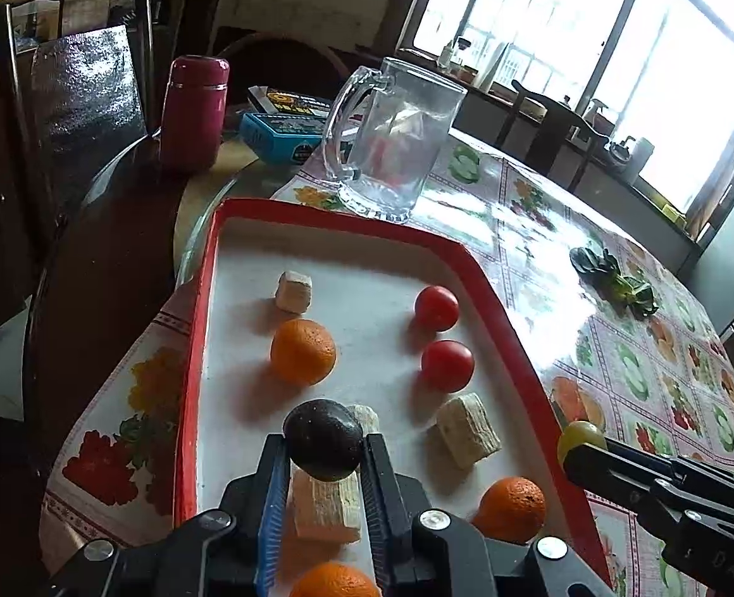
(1) From the camera, how far is the spot at pixel (579, 219) (centimetres)? Round it. Digits only.
Solution: 57
(2) How far does the spot at pixel (222, 319) lie from the point of view of this shot (centimetres)? Round it. Digits only.
Solution: 22
(3) Distance of the spot at pixel (55, 553) from the lens (centimetres)? Round it. Digits only.
Solution: 10
(4) Report the depth value at the spot at pixel (400, 142). [centimetres] Round it. Digits only.
Solution: 33
(5) What distance separates the spot at pixel (142, 223) from the camera (centimetres)? Round it. Digits only.
Solution: 31
(6) In the actual world, the spot at pixel (222, 319) is how far from the spot at pixel (142, 223) (centimetres)? Round it. Digits only.
Solution: 17
(7) I want to know how far the spot at pixel (135, 207) is from the camera. [centimetres] Round it. Digits only.
Solution: 32
(8) Give the depth of the spot at pixel (245, 181) relative to the camera. [centimetres] Round it. Digits only.
Solution: 36
